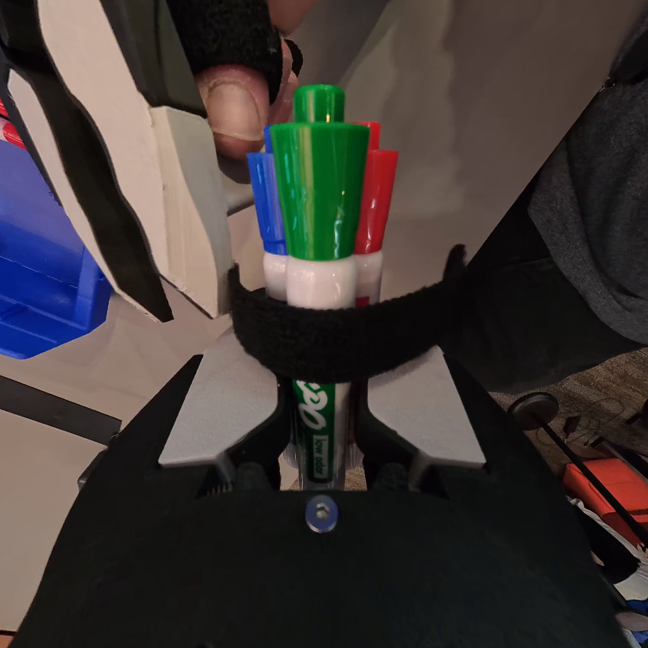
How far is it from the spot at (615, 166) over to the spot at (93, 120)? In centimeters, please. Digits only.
35.3
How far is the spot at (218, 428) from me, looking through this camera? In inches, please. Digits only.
2.7
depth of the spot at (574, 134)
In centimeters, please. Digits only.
25.9
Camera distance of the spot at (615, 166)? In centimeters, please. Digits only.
22.9
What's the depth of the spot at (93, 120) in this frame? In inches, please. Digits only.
2.8
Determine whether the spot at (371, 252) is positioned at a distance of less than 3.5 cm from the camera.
no
